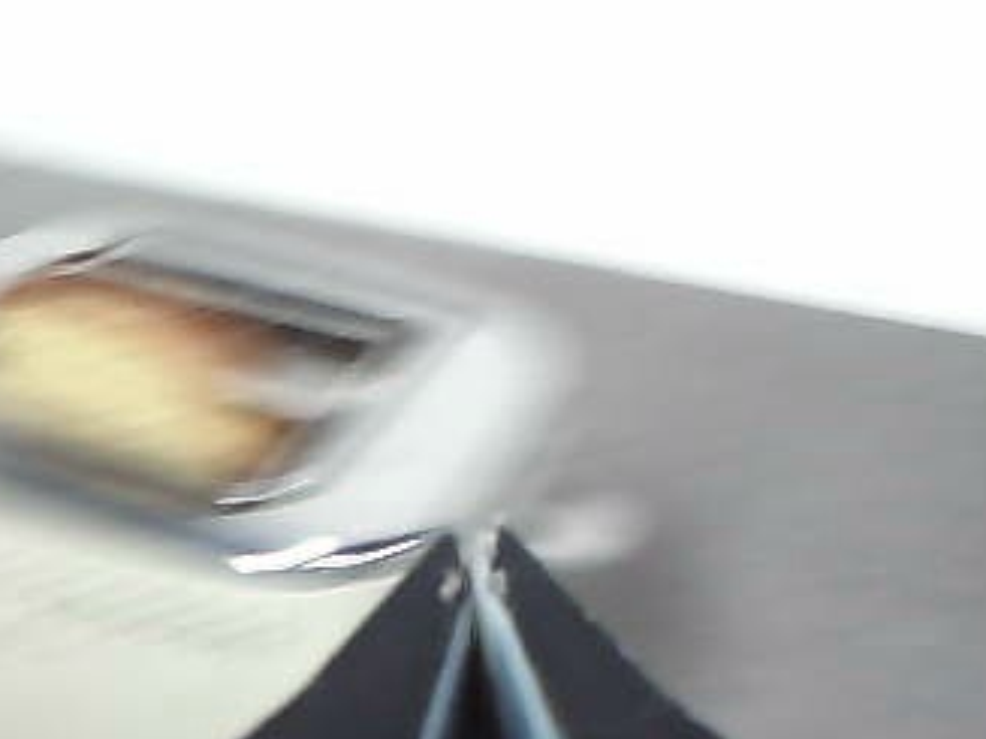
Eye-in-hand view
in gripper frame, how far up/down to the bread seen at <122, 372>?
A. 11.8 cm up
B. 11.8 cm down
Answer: B. 11.8 cm down
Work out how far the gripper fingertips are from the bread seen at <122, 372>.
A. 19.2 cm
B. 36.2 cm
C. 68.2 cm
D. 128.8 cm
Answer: B. 36.2 cm
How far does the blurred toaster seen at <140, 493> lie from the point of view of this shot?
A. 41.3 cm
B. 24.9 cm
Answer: A. 41.3 cm
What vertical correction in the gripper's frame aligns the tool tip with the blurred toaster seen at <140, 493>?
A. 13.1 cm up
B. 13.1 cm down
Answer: B. 13.1 cm down
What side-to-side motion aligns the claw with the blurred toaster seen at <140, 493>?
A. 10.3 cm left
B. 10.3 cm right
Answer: A. 10.3 cm left
